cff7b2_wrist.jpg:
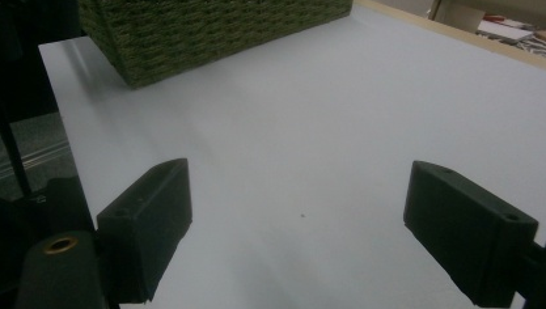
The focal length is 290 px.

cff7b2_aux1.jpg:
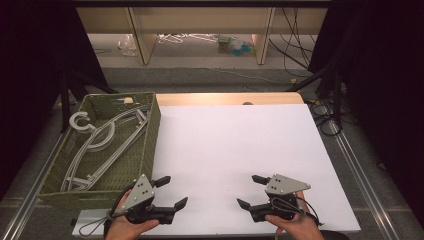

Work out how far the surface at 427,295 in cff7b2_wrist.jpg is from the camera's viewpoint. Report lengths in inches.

6.6 inches

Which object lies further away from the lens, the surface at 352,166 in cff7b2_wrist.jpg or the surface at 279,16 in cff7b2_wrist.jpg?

the surface at 279,16 in cff7b2_wrist.jpg

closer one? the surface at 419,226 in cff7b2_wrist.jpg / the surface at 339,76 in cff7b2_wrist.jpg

the surface at 419,226 in cff7b2_wrist.jpg

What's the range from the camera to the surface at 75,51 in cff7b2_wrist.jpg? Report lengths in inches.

15.6 inches

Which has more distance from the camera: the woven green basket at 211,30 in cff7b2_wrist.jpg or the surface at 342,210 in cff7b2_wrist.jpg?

the woven green basket at 211,30 in cff7b2_wrist.jpg

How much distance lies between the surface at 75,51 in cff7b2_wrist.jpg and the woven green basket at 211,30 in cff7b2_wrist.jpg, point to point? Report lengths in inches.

8.2 inches

